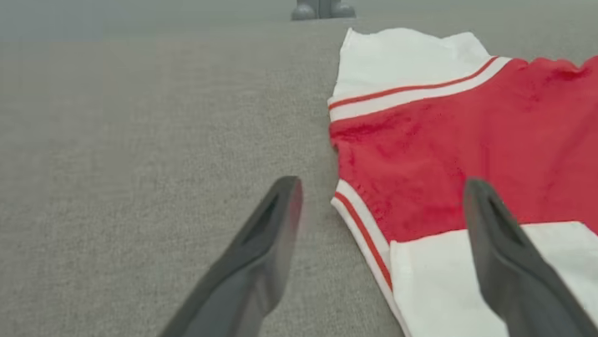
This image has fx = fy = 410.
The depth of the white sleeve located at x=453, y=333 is 17 cm.
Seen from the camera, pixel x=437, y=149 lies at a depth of 24 cm.
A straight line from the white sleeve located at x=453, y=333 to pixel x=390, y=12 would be 67 cm long.
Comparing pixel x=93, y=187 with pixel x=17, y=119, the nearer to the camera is pixel x=93, y=187.
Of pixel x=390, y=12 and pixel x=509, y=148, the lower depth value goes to pixel x=509, y=148.
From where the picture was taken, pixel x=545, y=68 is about 29 cm away.
